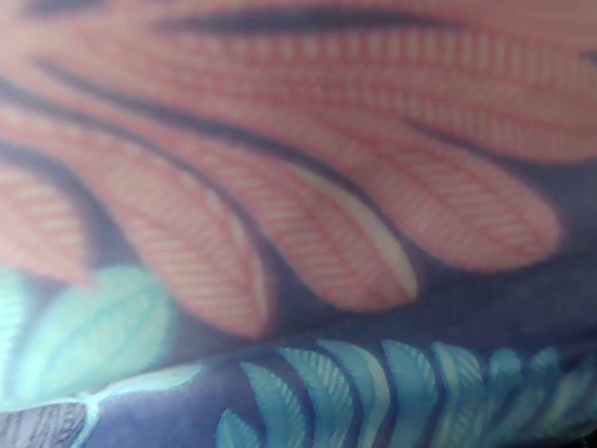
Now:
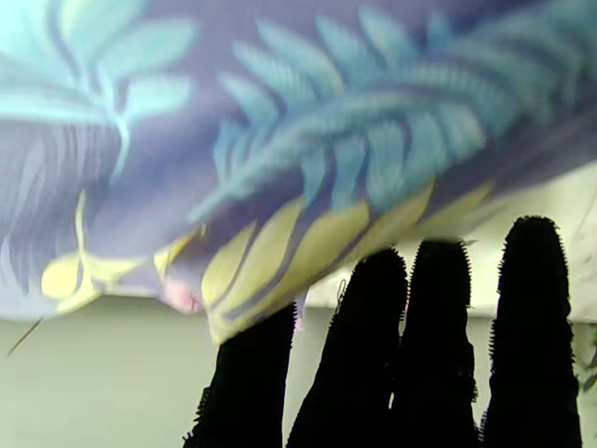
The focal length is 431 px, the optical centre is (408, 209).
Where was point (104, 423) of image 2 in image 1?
out of view
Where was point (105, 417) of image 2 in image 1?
out of view
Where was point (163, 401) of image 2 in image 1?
out of view
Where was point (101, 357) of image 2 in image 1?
out of view
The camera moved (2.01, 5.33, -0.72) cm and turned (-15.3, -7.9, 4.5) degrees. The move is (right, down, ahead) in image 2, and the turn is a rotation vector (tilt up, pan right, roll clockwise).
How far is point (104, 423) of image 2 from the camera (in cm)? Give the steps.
In image 1: out of view, so can't triangulate
Estimated depth: about 41.6 cm
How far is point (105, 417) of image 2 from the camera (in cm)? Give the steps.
In image 1: out of view, so can't triangulate
Estimated depth: about 41.9 cm
